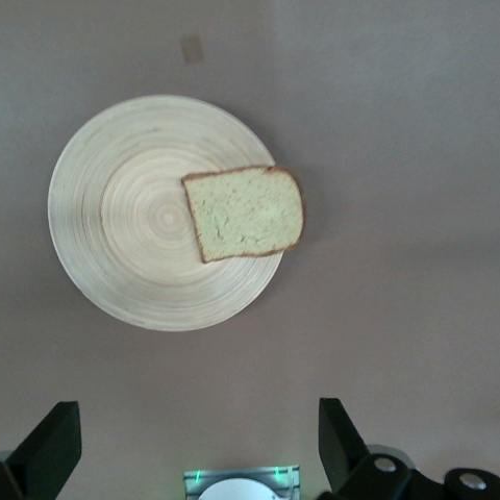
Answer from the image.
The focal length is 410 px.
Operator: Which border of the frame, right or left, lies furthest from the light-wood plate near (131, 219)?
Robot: right
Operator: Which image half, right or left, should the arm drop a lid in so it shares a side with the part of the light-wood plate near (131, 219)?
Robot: left
